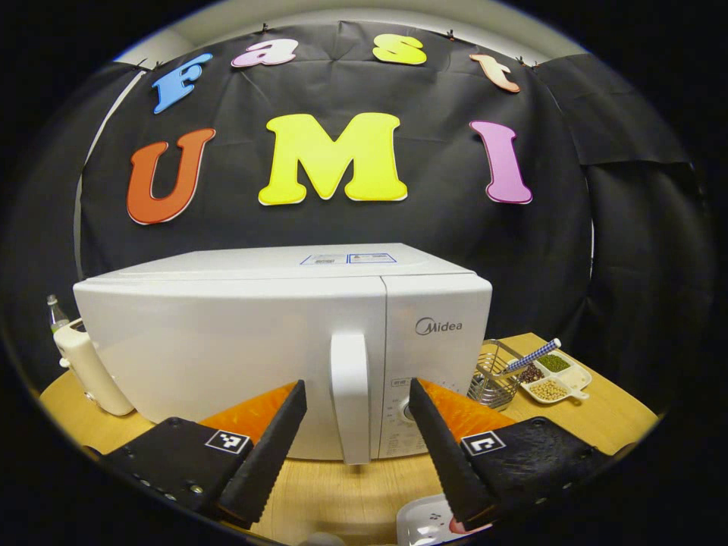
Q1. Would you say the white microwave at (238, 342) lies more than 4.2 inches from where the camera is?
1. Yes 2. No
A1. 1

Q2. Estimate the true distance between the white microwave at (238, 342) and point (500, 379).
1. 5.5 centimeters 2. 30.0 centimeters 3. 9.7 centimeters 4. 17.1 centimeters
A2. 2

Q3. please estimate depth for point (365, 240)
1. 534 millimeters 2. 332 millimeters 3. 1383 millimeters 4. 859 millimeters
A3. 1

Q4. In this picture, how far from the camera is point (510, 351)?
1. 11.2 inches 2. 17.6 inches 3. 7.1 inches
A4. 1

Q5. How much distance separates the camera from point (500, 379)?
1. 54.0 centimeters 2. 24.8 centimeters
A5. 2

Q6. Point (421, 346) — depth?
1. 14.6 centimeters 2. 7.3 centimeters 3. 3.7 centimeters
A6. 1

